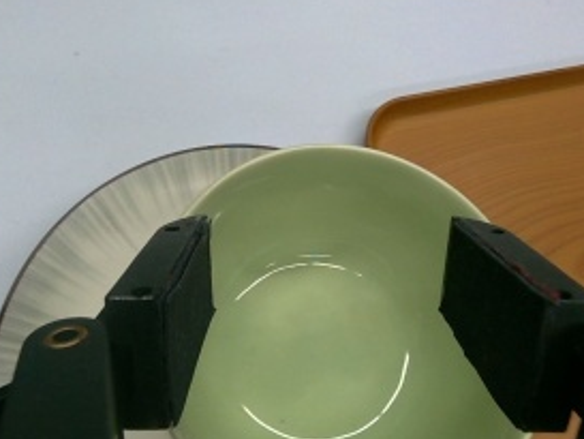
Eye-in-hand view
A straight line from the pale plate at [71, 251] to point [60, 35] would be 14.0 cm long.
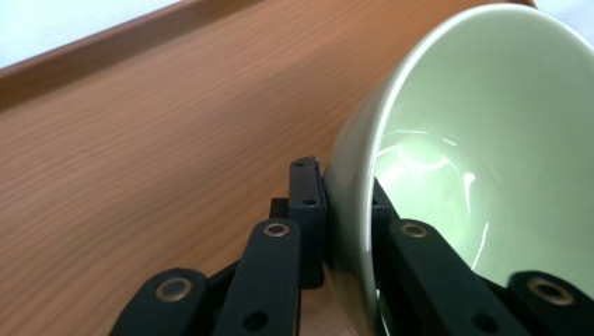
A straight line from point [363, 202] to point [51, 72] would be 12.1 cm long.
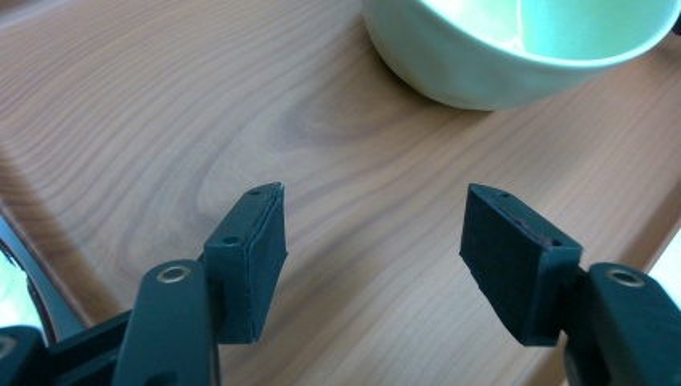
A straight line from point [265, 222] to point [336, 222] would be 6.4 cm long.
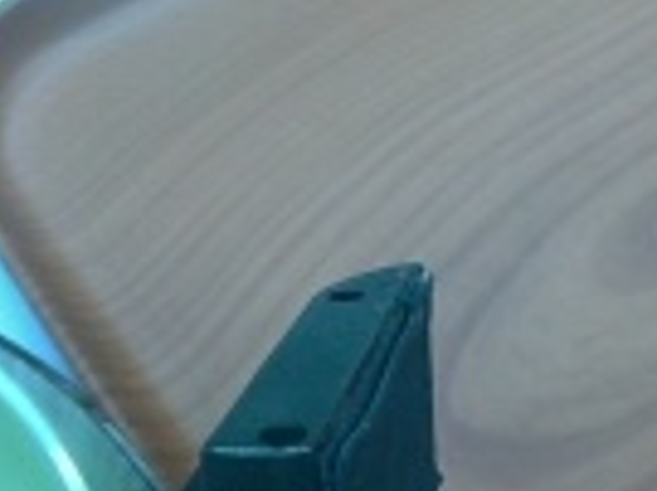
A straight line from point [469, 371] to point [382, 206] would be 3.9 cm long.
